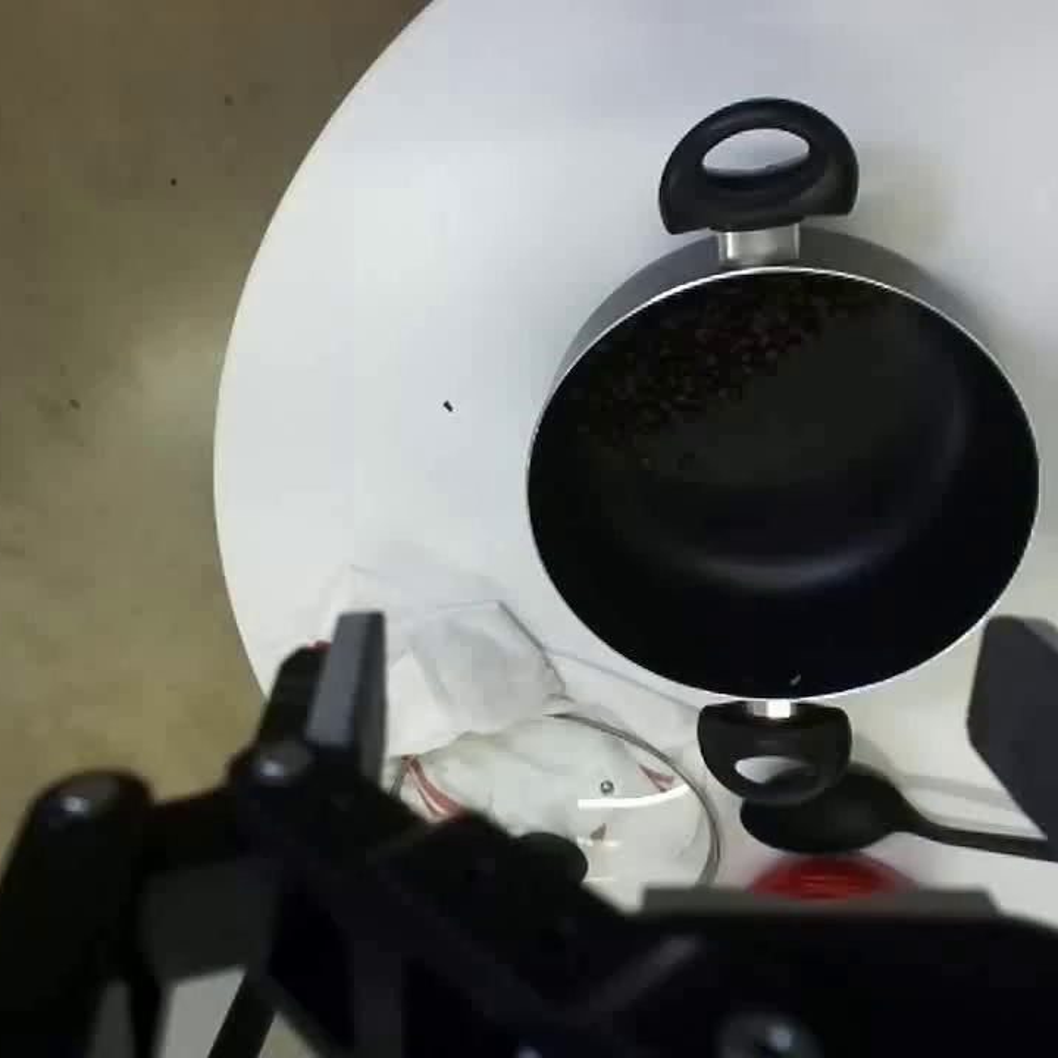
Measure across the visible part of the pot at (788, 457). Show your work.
Physical span: about 25.9 cm
Opposite edges: (578, 614), (947, 295)
Apparent span = sqrt((947 - 578)^2 + (614 - 295)^2) = 488 px
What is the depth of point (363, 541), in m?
0.75
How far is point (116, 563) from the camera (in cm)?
187.9
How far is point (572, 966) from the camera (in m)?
0.08
